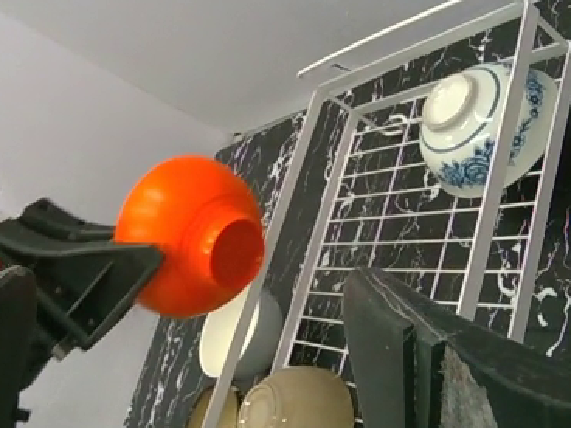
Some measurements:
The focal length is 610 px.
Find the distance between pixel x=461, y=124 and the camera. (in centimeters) Around 47.7 cm
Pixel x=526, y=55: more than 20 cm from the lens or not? Yes
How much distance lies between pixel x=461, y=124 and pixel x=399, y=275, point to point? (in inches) Around 7.2 in
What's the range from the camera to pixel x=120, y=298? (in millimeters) Around 377 mm
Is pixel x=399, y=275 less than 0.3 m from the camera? No
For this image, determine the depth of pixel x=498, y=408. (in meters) Around 0.076 m
